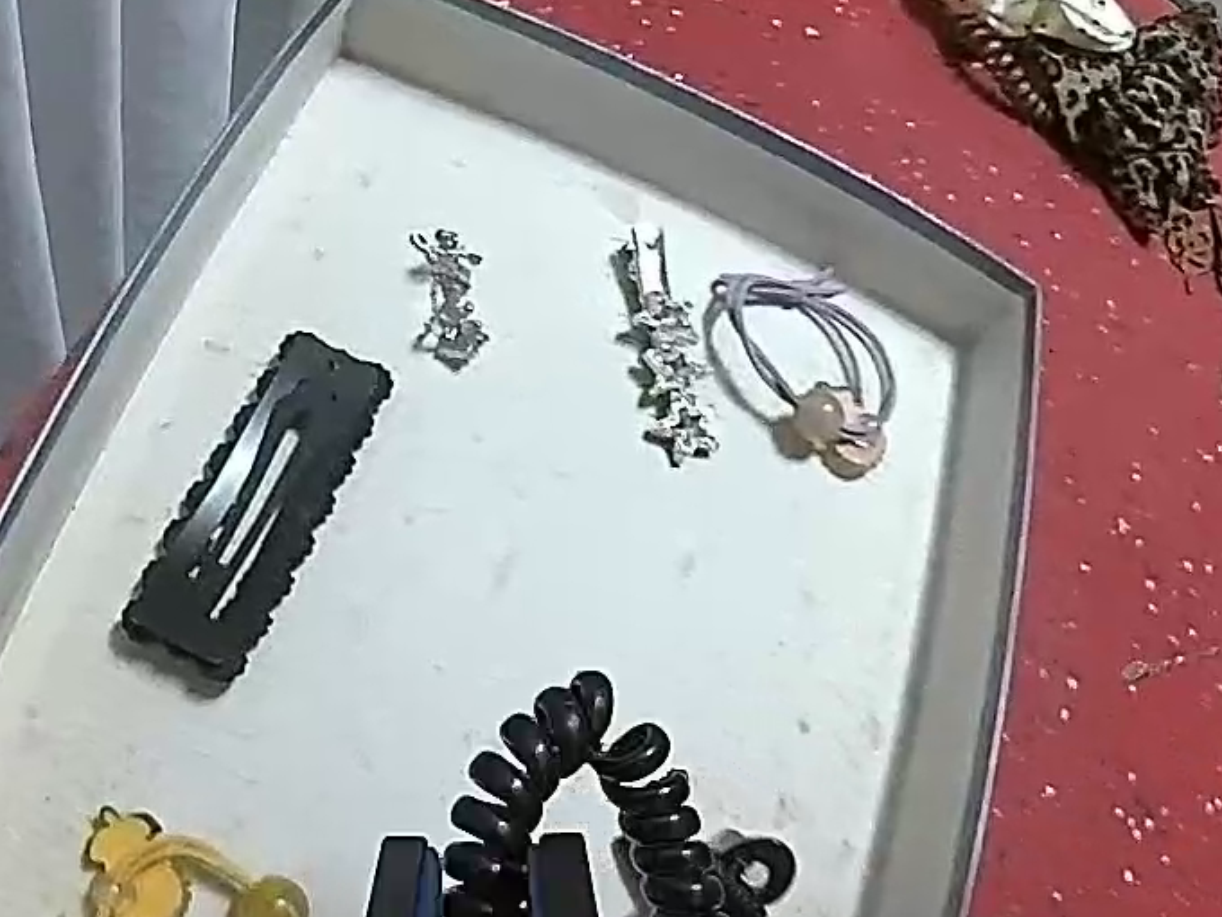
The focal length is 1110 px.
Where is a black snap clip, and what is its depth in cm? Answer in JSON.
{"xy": [259, 486], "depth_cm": 23.2}
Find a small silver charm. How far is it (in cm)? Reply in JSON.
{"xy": [450, 292], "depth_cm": 26.4}
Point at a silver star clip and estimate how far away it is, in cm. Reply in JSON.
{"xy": [664, 369], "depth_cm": 27.1}
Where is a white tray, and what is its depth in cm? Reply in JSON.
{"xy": [985, 506], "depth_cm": 26.8}
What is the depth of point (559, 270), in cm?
27.4
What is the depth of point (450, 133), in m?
0.281
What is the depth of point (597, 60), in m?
0.265
